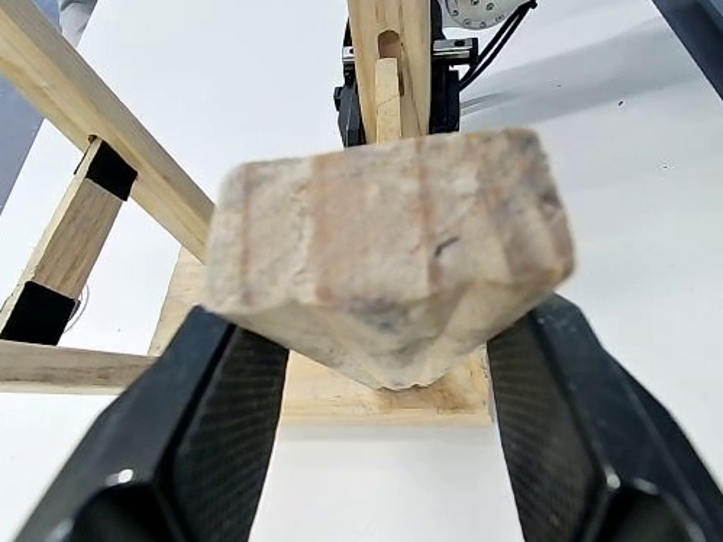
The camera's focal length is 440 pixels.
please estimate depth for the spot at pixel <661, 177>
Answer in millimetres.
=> The camera is 280 mm from the spot at pixel <661, 177>.
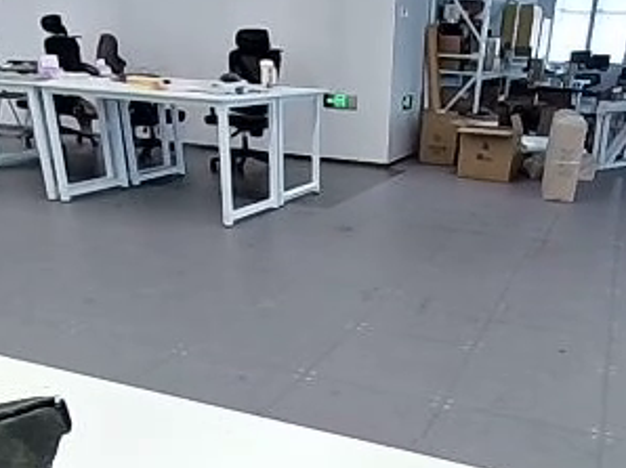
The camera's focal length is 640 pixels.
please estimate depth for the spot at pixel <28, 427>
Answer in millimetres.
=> The camera is 88 mm from the spot at pixel <28, 427>.
